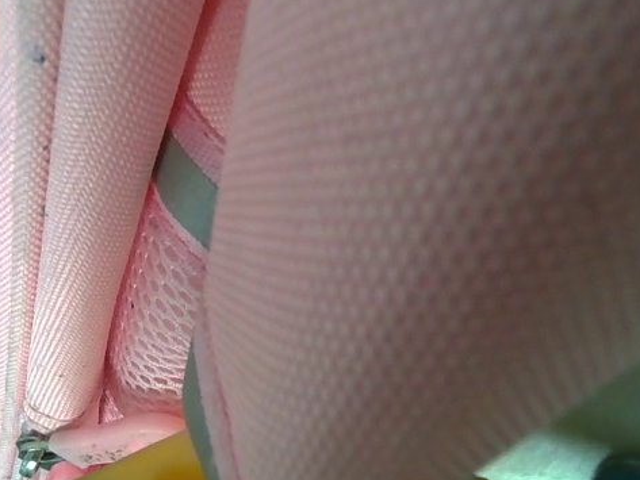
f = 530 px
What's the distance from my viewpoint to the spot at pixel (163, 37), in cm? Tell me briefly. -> 7.5 cm, roughly.
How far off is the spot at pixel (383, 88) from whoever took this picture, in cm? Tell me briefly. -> Around 4.8 cm.
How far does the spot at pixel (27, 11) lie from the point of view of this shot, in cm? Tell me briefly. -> I'd say 7.4 cm.
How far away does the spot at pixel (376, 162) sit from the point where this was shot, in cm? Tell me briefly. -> 4.9 cm from the camera.
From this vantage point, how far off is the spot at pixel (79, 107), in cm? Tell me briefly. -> 7.9 cm from the camera.
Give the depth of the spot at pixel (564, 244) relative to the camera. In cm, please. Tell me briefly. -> Roughly 4.7 cm from the viewpoint.
